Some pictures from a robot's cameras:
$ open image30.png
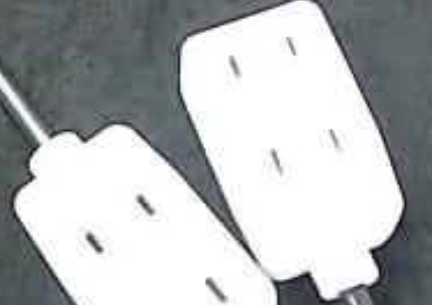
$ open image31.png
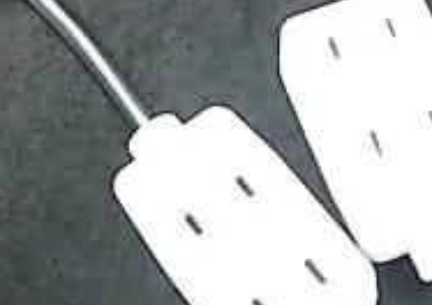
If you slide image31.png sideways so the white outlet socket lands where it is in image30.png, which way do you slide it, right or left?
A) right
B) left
B) left
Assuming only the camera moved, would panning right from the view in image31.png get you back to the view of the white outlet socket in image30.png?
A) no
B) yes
B) yes
